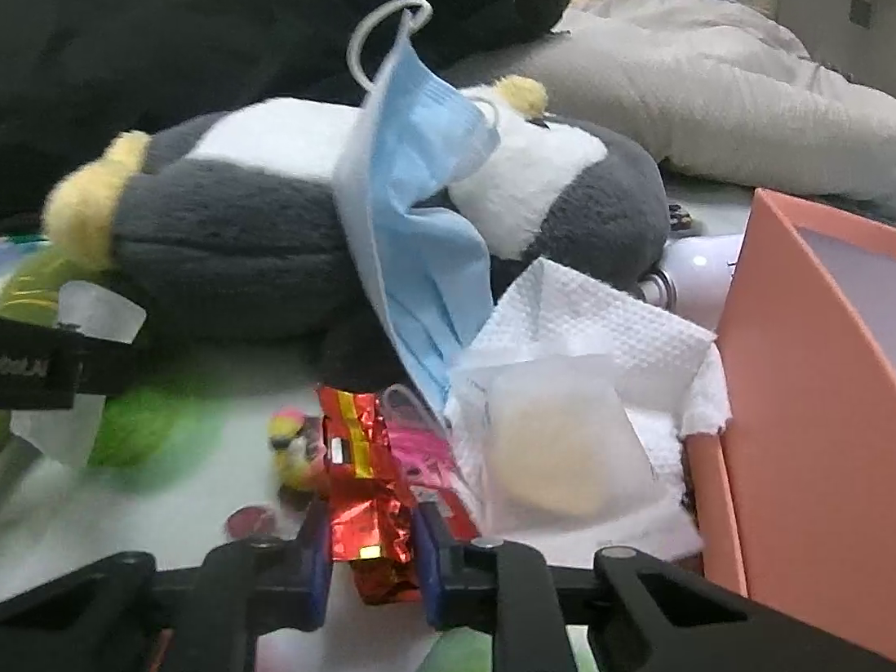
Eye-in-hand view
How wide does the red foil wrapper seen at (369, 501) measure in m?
~0.019 m
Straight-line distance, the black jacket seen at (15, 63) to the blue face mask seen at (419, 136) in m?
~0.365 m
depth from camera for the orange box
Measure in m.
~0.121 m
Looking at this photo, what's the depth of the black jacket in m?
~0.375 m
